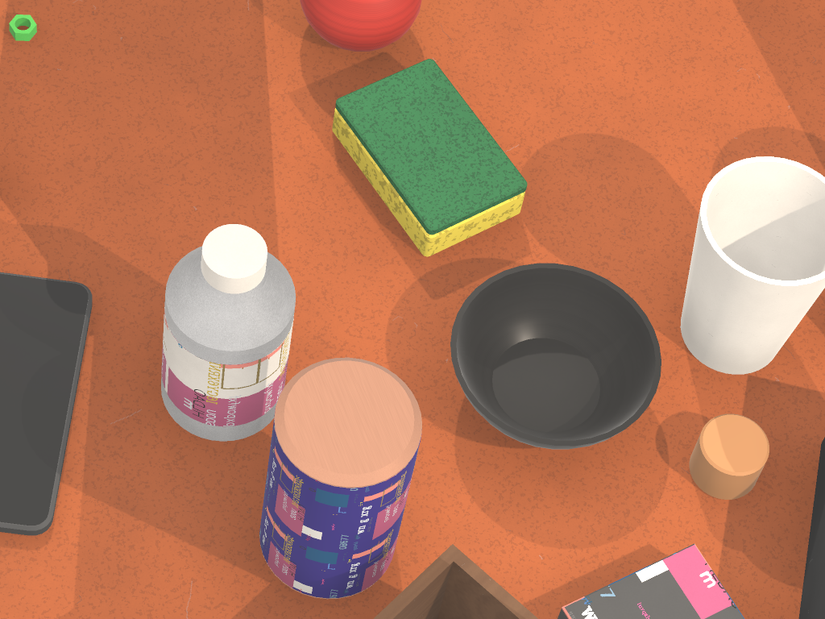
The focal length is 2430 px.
width of the sponge at pixel (x=429, y=156)?
roughly 0.07m
How far is the nut from me, looking through this camera?
1.32m from the camera.
need width of the can at pixel (x=338, y=476)
Approximately 0.06m.
How much is the width of the bottle?
About 0.06m across.
Sanity check: how long is the sponge at pixel (x=429, y=156) really?
Roughly 0.10m.
